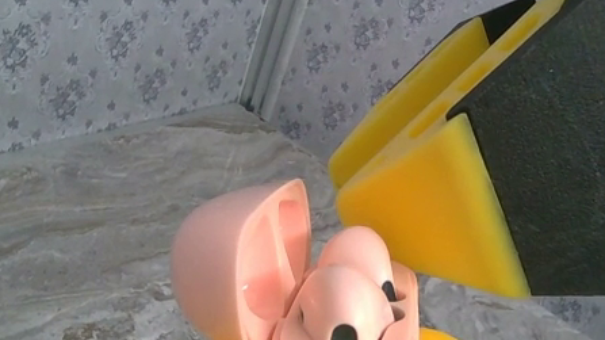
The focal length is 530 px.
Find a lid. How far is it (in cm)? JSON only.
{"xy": [242, 247], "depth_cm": 7.0}
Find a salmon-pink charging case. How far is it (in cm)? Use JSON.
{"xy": [336, 321], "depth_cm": 6.9}
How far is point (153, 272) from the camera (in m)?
0.451
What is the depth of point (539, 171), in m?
0.089
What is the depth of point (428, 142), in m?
0.092
